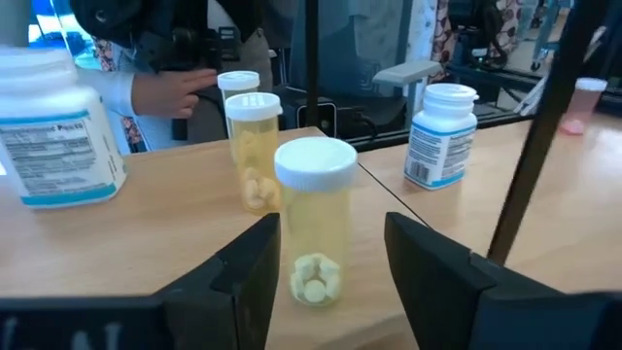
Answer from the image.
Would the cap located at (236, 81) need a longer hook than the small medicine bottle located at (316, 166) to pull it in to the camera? yes
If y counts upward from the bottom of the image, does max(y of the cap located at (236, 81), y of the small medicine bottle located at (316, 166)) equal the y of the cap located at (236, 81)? yes
